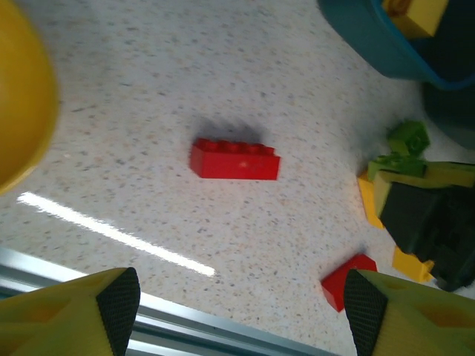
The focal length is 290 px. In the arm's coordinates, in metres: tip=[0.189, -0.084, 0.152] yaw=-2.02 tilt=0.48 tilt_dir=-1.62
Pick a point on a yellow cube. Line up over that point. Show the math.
Yellow cube: pixel (416, 18)
Where the gripper would land: (159, 173)
Offset right in the image ≈ 0.211 m
Offset up in the image ≈ 0.117 m
Image right, in the arm's axes = (cos(yaw), sin(yaw)) = (cos(-2.02), sin(-2.02)) = (-0.434, -0.901)
Image up, in the arm's axes = (-sin(yaw), cos(yaw)) = (0.901, -0.434)
Move = offset right * image right + offset up * image up = 0.211 * (-0.434, -0.901) + 0.117 * (0.901, -0.434) = (0.014, -0.241) m
Goal = tip + move = (0.189, -0.084) + (0.014, -0.241) = (0.203, -0.325) m
Length of the move = sqrt(0.014^2 + (-0.241)^2) = 0.241 m
Lined up before moving (within 0.02 m)? 0.241 >= 0.02, so no
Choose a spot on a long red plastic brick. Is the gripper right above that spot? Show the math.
Long red plastic brick: pixel (221, 159)
Where the gripper would land: (159, 173)
Offset right in the image ≈ 0.038 m
Offset up in the image ≈ 0.013 m
Image right, in the arm's axes = (cos(yaw), sin(yaw)) = (cos(-2.02), sin(-2.02)) = (-0.434, -0.901)
Image up, in the arm's axes = (-sin(yaw), cos(yaw)) = (0.901, -0.434)
Move = offset right * image right + offset up * image up = 0.038 * (-0.434, -0.901) + 0.013 * (0.901, -0.434) = (-0.005, -0.040) m
Goal = tip + move = (0.189, -0.084) + (-0.005, -0.040) = (0.184, -0.124) m
Length of the move = sqrt((-0.005)^2 + (-0.040)^2) = 0.040 m
Lined up (within 0.02 m)? 0.040 >= 0.02, so no
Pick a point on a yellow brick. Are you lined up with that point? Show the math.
Yellow brick: pixel (367, 187)
Where the gripper would land: (159, 173)
Offset right in the image ≈ 0.205 m
Offset up in the image ≈ -0.037 m
Image right, in the arm's axes = (cos(yaw), sin(yaw)) = (cos(-2.02), sin(-2.02)) = (-0.434, -0.901)
Image up, in the arm's axes = (-sin(yaw), cos(yaw)) = (0.901, -0.434)
Move = offset right * image right + offset up * image up = 0.205 * (-0.434, -0.901) + (-0.037) * (0.901, -0.434) = (-0.122, -0.169) m
Goal = tip + move = (0.189, -0.084) + (-0.122, -0.169) = (0.067, -0.253) m
Length of the move = sqrt((-0.122)^2 + (-0.169)^2) = 0.208 m
Lined up (within 0.02 m)? 0.208 >= 0.02, so no
